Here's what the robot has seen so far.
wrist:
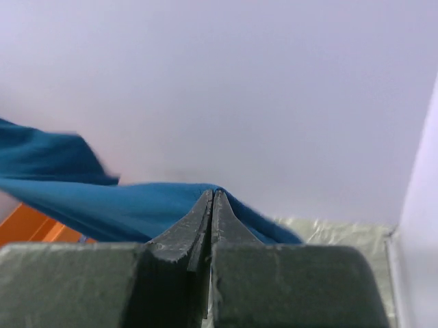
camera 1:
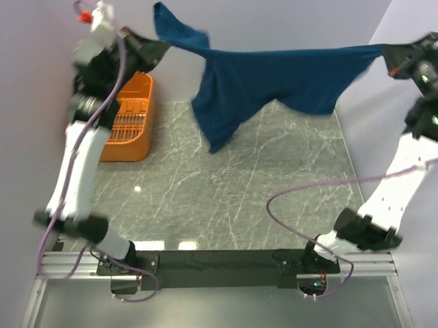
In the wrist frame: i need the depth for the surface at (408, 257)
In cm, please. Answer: 58.3 centimetres.
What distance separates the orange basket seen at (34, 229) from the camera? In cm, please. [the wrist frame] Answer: 93.5 centimetres.
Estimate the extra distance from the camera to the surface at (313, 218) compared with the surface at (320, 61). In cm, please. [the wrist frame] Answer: 29.1 centimetres.
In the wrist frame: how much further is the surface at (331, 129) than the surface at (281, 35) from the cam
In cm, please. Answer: 10.4 centimetres.
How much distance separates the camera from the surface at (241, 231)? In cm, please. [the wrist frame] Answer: 8.9 centimetres.
